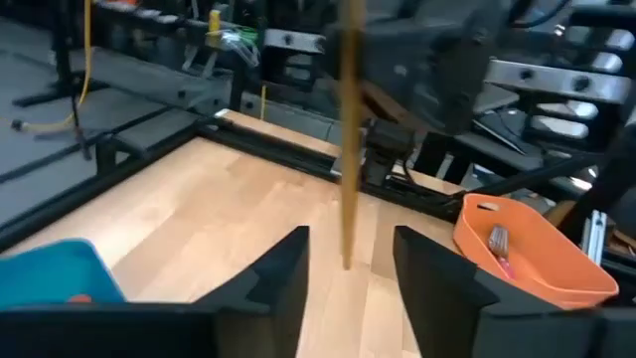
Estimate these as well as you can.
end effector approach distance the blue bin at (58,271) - 0.145m.
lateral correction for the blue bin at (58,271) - Left.
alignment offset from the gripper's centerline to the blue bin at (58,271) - 0.248m left, then 0.118m down.
